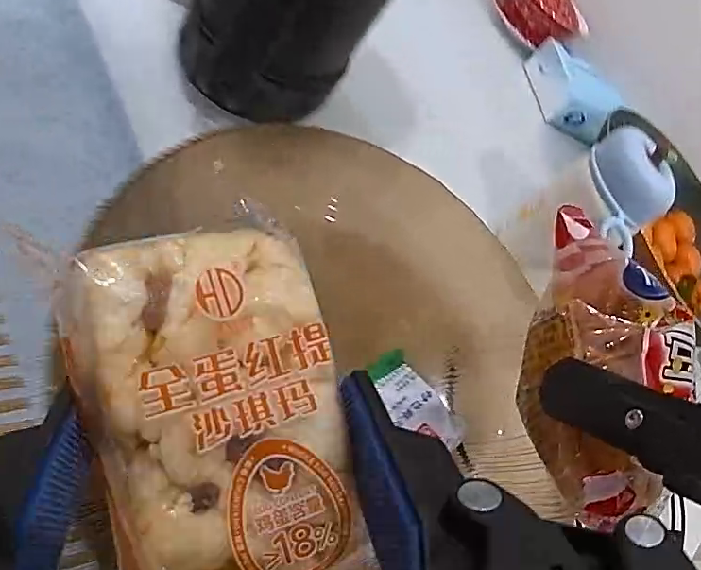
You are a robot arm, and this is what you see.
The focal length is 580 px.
Could you tell me how far apart point (638, 212) and point (84, 565) really are? Tell me briefly.
Straight-line distance, point (638, 212) to point (84, 565): 14.7 inches.
Which one is less deep in the scene, point (198, 6) or point (537, 68)? Use a full sentence.
Of the two, point (198, 6) and point (537, 68), the one nearest the camera is point (198, 6).
Would you say point (279, 189) or point (638, 212) is farther from the camera? Use a full sentence.
Of point (279, 189) and point (638, 212), the one sitting further away is point (638, 212).
As seen in the photo, which lies farther from the camera: point (284, 307) or point (84, 565)? Use a full sentence.
Seen from the camera, of point (284, 307) and point (84, 565) the further one is point (84, 565).
Any idea how far point (198, 6) is from point (247, 520)? Use a full sentence.
Measured point to point, point (198, 6) and point (247, 520) are 12.4 inches apart.
What's the as-the-crow-flies distance from point (284, 307) to point (537, 68)? Use a full sentence.
The Euclidean distance from point (284, 307) to point (537, 68) measures 23.8 inches.
Are the camera and point (247, 520) separated by more than 6.6 inches?
no
